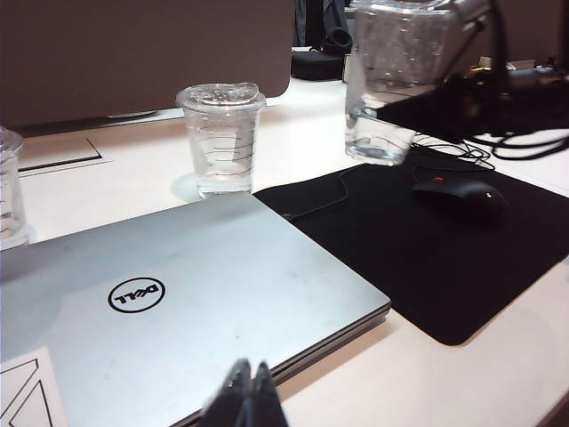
### What is the direct line distance between the laptop at <178, 294> and the coffee cup at <386, 80>, in centimeters?
27.4

### Report the depth value at the spot at <283, 342>. (in centimeters)
27.8

### The coffee cup at <386, 80>: more than 79 cm from the lens or not? Write 1 for yes and 0 for no.
0

### For this image, determine the depth of the laptop at <178, 294>. (in centimeters)
31.3

